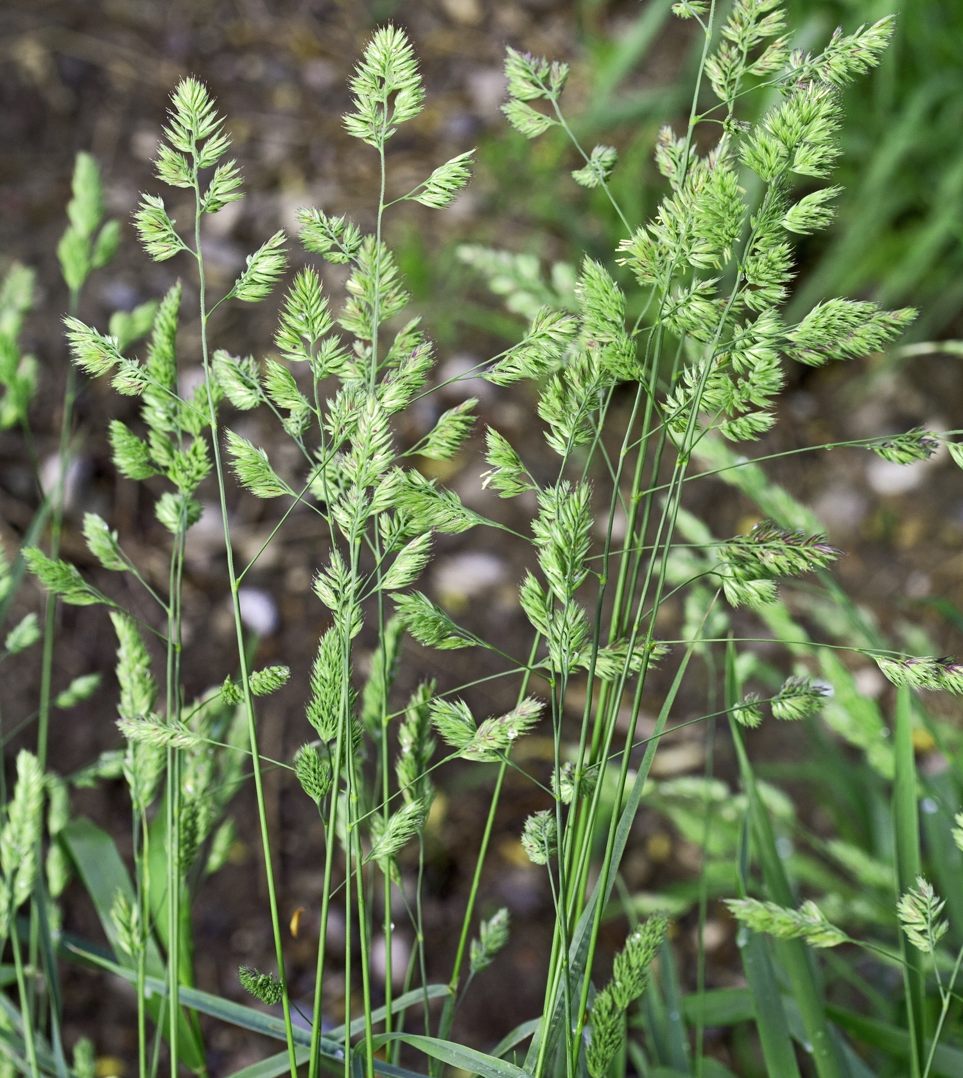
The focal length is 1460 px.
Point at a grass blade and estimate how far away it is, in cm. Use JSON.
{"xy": [103, 896], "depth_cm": 43.9}
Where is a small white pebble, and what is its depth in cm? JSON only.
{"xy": [468, 574], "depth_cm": 70.5}
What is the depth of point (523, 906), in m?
0.63
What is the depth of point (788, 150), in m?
0.33
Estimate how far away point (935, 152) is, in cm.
71.9
